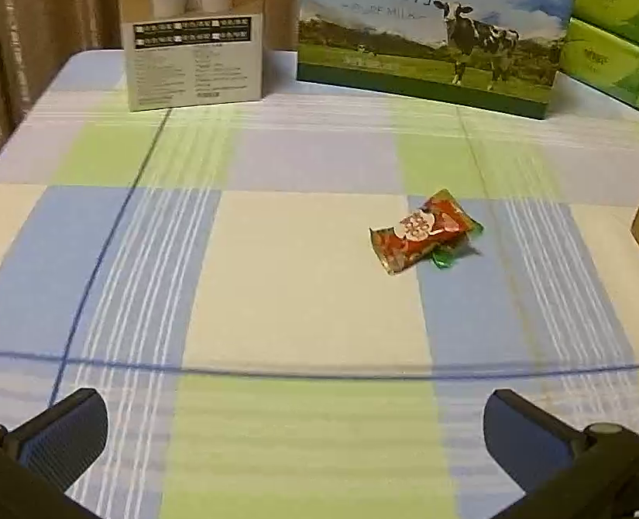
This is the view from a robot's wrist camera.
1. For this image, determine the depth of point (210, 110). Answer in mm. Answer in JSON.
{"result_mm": 536}
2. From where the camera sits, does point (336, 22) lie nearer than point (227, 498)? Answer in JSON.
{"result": false}
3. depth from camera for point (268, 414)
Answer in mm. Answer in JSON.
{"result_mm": 303}
